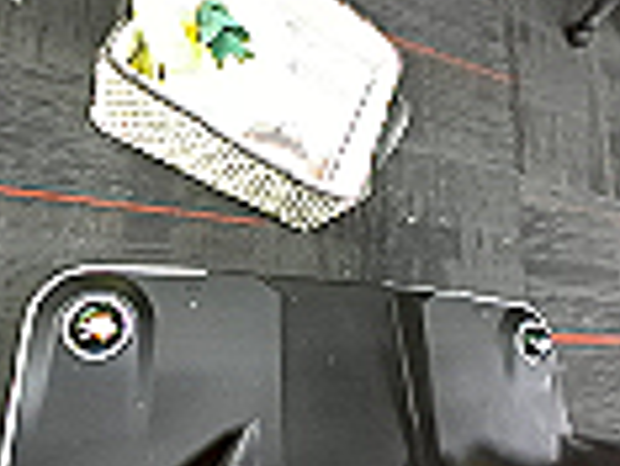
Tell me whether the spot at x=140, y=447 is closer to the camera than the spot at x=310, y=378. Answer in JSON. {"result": true}
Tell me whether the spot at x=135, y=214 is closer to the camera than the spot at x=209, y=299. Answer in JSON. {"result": false}
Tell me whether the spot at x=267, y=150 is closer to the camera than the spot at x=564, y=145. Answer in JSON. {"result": true}
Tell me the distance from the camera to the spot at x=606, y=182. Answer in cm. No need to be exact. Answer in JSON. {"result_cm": 129}
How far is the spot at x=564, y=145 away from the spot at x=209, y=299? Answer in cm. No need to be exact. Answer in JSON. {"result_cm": 112}
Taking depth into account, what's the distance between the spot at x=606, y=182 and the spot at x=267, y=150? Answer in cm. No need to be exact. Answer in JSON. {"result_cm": 104}
